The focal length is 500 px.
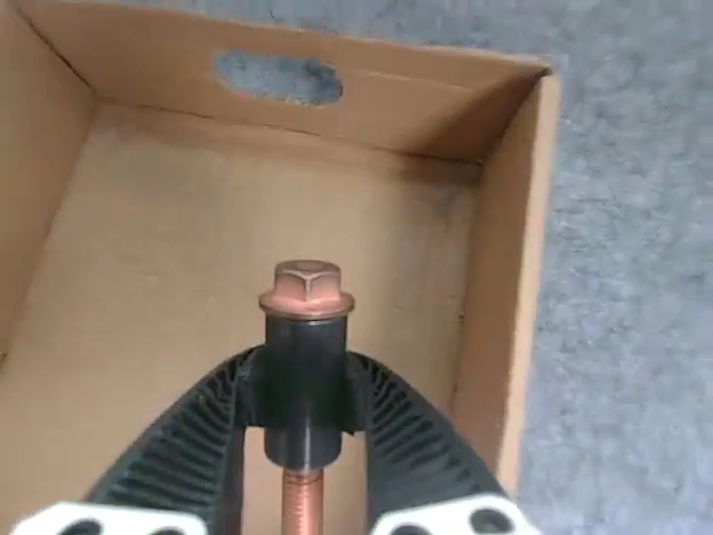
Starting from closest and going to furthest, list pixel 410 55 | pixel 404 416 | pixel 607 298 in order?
pixel 404 416 < pixel 410 55 < pixel 607 298

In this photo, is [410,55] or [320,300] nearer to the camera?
[320,300]

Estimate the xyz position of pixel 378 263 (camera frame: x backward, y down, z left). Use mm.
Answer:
(-209, -2, -6)

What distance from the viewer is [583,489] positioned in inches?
7.40

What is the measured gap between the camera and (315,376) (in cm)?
11.1

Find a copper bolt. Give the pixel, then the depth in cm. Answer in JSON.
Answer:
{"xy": [305, 289], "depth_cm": 10.7}

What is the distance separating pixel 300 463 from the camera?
114mm

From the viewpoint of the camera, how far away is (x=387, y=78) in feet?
0.589

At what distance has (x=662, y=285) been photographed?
20.5cm

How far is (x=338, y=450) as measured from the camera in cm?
11.9

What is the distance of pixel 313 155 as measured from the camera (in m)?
0.223

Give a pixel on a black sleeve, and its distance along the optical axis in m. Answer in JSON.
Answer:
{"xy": [301, 357], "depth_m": 0.110}

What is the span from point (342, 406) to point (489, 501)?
4.6cm

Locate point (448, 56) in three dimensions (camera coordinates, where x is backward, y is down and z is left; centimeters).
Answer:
(-16.3, -6.8, -2.7)

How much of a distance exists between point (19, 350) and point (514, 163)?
0.208 metres

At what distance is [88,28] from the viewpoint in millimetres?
187

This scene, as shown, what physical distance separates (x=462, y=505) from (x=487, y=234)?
0.426 ft

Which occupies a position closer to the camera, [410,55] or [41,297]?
[410,55]

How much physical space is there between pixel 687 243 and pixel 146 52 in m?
0.231
